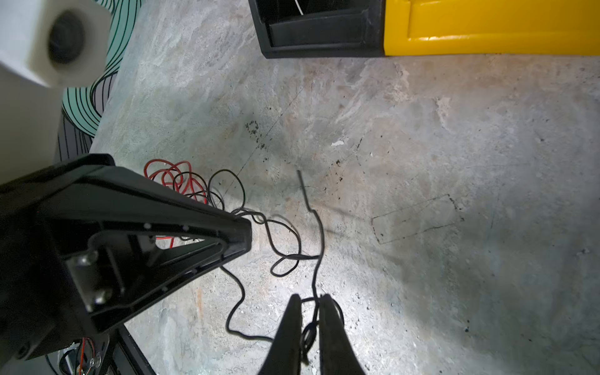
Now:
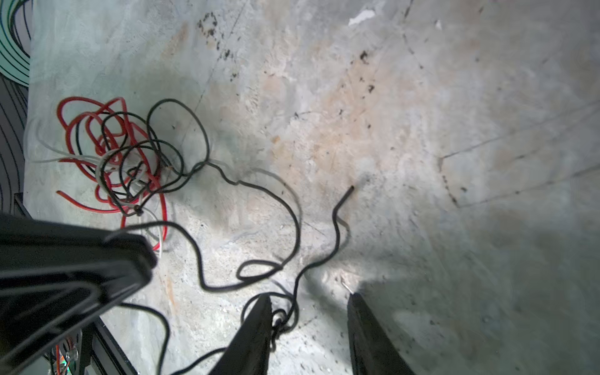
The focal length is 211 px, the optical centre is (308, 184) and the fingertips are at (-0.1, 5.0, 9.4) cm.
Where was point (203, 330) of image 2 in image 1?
[223, 328]
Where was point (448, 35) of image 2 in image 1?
[375, 160]
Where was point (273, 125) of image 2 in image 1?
[287, 191]
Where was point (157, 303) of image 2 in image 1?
[185, 311]
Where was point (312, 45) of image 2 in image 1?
[312, 151]
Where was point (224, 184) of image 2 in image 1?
[252, 223]
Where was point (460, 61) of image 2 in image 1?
[380, 173]
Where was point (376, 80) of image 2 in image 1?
[343, 175]
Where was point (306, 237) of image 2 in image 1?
[302, 259]
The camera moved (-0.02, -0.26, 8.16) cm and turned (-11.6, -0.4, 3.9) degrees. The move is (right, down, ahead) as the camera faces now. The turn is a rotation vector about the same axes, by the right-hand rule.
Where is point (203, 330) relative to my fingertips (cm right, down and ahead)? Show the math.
In image 1: (223, 328)
Lens distortion: small
With the camera's turn undone = (223, 328) rotated by (11.6, 0.4, -3.9) degrees = (241, 277)
Parallax in y = 277 - 330 = -53 px
Pixels from centre = 277 - 184 = 93 px
Depth = (focal length · move down - pixels from centre · move ahead) / parallax = (211 · (-0.26) - 93 · 8.16) / (-53) = (-54.86 - 758.88) / (-53) = -813.74 / (-53) = 15.4 cm
Right of the camera ≈ -7.7 cm
Down from the camera ≈ 10.0 cm
From the fingertips = (right, down, depth) - fingertips = (-7.7, 10.0, 15.4) - (-0.1, 5.0, 9.4) = (-7.6, 5.0, 6.0) cm
Between the fingers? no
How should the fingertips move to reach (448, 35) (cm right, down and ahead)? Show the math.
In image 1: (375, 160)
Lens distortion: small
With the camera's turn undone = (375, 160) rotated by (11.6, 0.4, -3.9) degrees = (376, 110)
Parallax in y = 110 - 35 = 75 px
Pixels from centre = 110 - 184 = -74 px
Depth = (focal length · move down - pixels from centre · move ahead) / parallax = (211 · (-0.26) - (-74) · 8.16) / 75 = (-54.86 - (-603.84)) / 75 = 548.98 / 75 = 7.3 cm
Right of the camera ≈ 4.9 cm
Down from the camera ≈ -4.9 cm
From the fingertips = (right, down, depth) - fingertips = (4.9, -4.9, 7.3) - (-0.1, 5.0, 9.4) = (5.0, -9.9, -2.1) cm
Between the fingers? no
